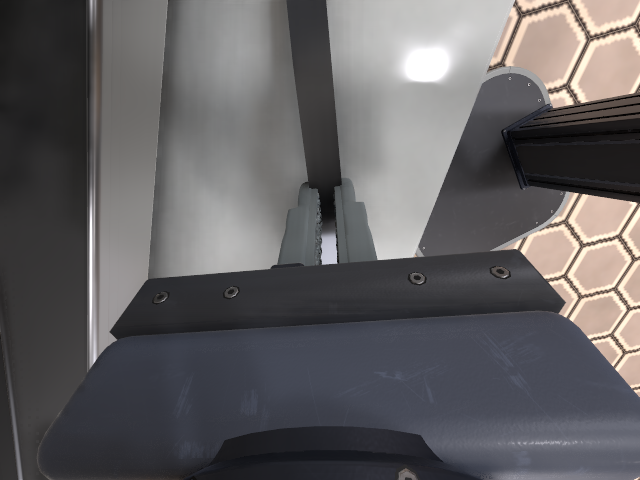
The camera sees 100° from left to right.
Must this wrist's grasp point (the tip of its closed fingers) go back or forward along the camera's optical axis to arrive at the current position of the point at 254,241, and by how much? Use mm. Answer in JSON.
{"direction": "forward", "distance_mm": 30}

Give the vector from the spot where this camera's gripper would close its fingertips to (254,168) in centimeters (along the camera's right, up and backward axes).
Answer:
(-4.7, 2.0, -1.5)

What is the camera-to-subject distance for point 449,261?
7.4cm

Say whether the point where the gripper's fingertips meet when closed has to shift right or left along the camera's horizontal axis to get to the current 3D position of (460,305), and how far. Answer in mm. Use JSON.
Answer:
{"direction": "right", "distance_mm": 28}

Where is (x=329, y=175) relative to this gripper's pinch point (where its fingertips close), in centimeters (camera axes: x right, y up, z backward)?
(0.1, 0.8, 1.7)

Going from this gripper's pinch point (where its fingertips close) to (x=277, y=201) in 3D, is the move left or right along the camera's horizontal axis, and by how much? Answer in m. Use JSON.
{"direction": "left", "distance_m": 0.033}

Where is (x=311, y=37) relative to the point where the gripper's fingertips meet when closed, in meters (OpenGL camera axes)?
(-0.008, 0.066, 0.037)

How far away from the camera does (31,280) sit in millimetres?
90

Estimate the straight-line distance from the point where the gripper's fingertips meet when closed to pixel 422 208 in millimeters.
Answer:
71

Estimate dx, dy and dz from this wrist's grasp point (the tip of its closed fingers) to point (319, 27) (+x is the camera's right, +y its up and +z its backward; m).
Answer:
(-0.005, 0.070, 0.038)

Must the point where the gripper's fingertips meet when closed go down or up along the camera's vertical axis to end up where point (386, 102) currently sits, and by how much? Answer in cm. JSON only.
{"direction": "up", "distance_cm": 5.7}

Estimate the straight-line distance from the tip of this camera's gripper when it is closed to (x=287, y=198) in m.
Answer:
0.034

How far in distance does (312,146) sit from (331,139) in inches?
0.41

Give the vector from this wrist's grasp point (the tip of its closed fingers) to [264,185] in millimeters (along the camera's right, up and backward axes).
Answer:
(-41, 9, -18)

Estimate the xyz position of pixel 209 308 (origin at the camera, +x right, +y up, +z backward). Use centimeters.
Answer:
(-2.9, -1.8, -7.1)

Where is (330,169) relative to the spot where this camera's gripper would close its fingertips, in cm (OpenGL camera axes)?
(0.1, 1.0, 1.8)

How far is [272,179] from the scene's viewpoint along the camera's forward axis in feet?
0.587

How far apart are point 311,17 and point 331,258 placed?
0.411ft

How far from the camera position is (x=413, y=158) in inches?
6.94
